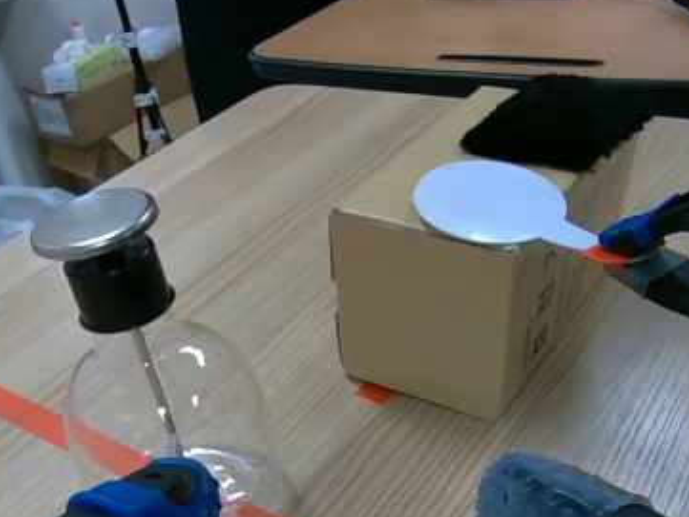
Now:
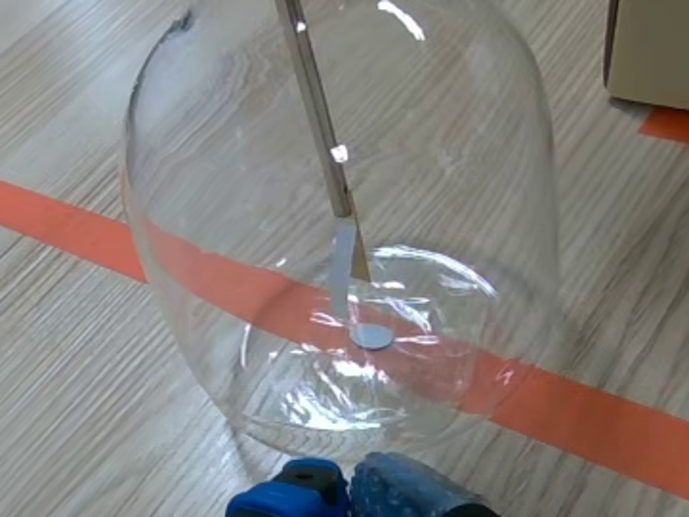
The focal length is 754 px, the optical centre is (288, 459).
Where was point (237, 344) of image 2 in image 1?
hidden
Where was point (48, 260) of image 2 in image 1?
[17, 435]
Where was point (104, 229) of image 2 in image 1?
[53, 420]
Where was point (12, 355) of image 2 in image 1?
out of view
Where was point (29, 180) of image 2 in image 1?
[10, 384]
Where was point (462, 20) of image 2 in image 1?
[218, 359]
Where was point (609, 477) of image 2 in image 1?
out of view
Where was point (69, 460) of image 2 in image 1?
out of view
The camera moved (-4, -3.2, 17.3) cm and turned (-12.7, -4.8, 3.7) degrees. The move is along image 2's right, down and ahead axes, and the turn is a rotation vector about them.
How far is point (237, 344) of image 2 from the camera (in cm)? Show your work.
Match in image 1: hidden, so can't triangulate
Estimated depth ≈ 19.7 cm
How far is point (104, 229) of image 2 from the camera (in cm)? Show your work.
Match in image 1: (53, 420)
Lens distortion: small
With the camera's turn undone = (53, 420) rotated by (12.7, 4.8, -3.7) degrees = (107, 264)
Disparity in y = 264 - 229 = 35 px
Pixels from centre = 264 - 459 = -195 px
Depth = (focal length × move down - pixels from centre × move ahead) / disparity = (754 × (-3.2) - (-195) × 17.3) / 35 = (-2412.8 - (-3373.5)) / 35 = 960.7 / 35 = 27.4 cm
